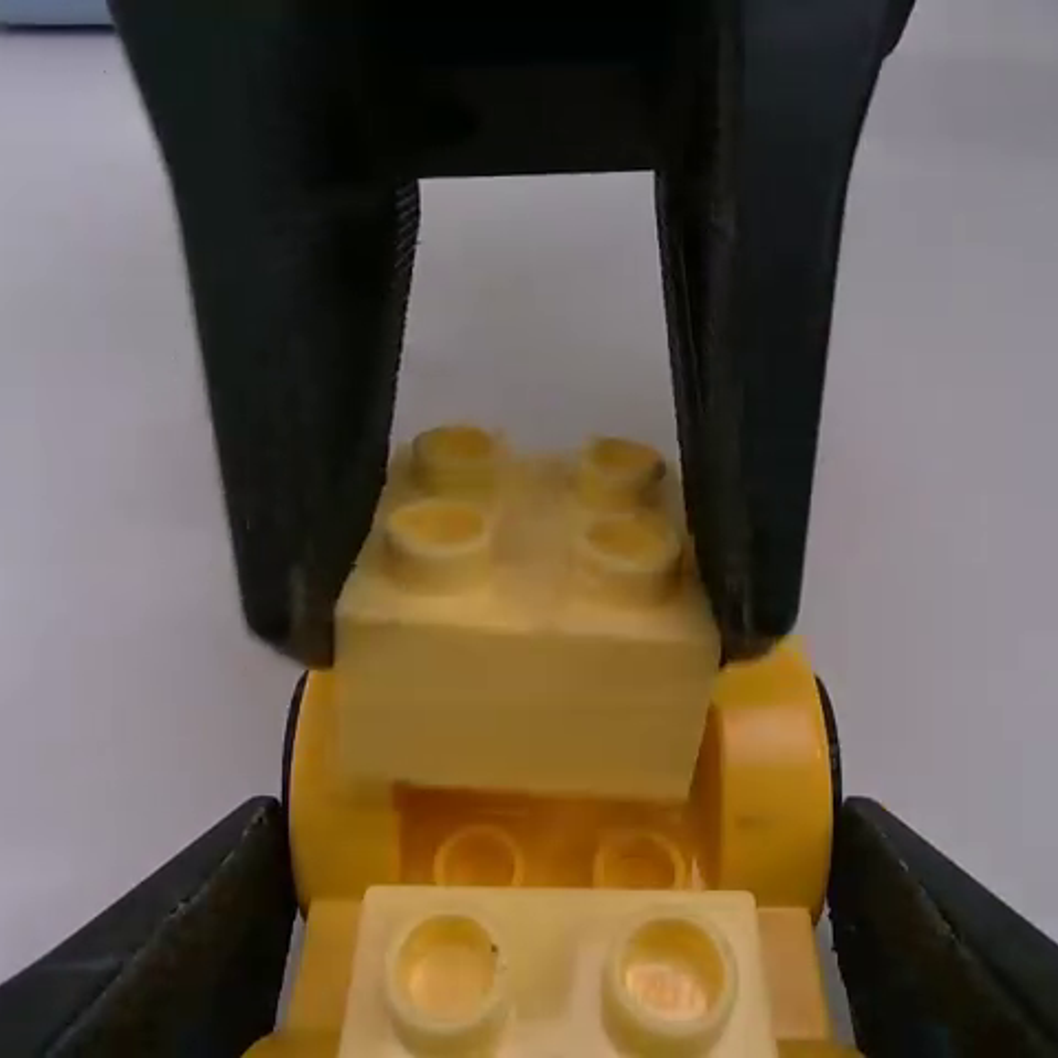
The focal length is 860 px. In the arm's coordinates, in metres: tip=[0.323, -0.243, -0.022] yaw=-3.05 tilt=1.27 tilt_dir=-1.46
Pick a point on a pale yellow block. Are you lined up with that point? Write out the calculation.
Pale yellow block: at (552, 995)
Spot straight below the gripper: (552, 849)
Error right in the image ≈ 0.001 m
Error up in the image ≈ -0.022 m
Image right, in the arm's axes = (cos(yaw), sin(yaw)) = (cos(-3.05), sin(-3.05)) = (-0.996, -0.091)
Image up, in the arm's axes = (-sin(yaw), cos(yaw)) = (0.091, -0.996)
Move = error right * image right + error up * image up = 0.001 * (-0.996, -0.091) + (-0.022) * (0.091, -0.996) = (-0.003, 0.022) m
Goal = tip + move = (0.323, -0.243) + (-0.003, 0.022) = (0.320, -0.221) m
Distance to move = sqrt((-0.003)^2 + 0.022^2) = 0.022 m
Lined up (within 0.02 m)? 0.022 >= 0.02, so no
